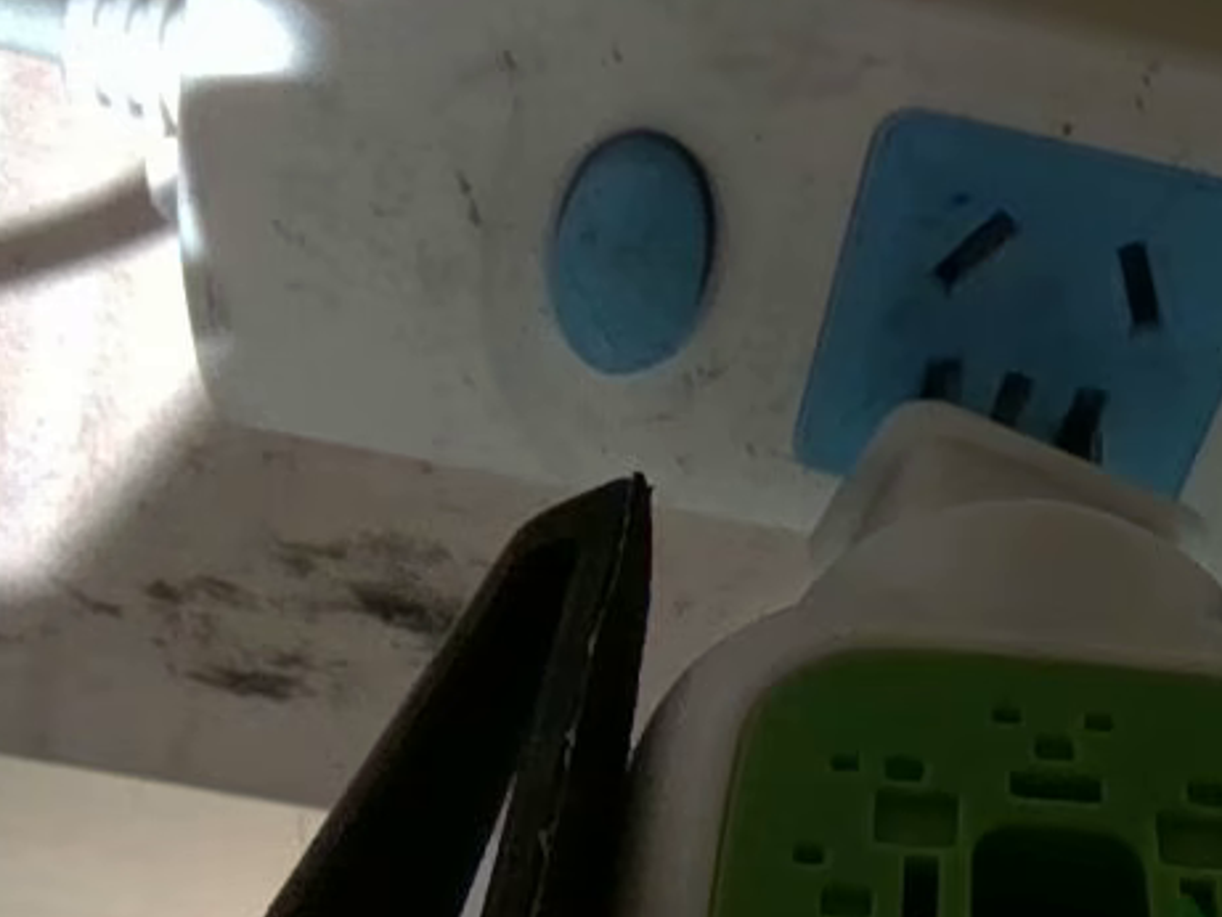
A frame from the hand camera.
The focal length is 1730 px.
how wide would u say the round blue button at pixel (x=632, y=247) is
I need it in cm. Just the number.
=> 1.4
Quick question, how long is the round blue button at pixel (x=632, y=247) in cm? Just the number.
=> 2.1
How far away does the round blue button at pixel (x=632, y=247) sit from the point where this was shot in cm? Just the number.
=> 14.4
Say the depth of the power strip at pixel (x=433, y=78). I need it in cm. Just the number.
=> 13.8
